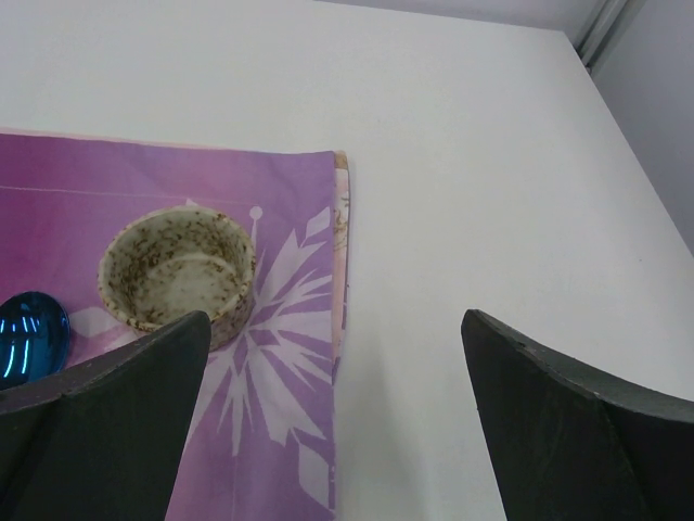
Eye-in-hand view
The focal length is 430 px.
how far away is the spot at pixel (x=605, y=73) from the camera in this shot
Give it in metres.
0.445 metres
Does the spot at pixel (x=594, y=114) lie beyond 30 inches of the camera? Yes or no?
no
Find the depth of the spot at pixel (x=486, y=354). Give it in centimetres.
13.0 centimetres
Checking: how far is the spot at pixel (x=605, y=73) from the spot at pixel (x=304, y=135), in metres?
0.347 metres
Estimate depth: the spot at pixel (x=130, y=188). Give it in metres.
0.271 metres
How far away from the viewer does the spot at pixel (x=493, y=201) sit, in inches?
12.1 inches
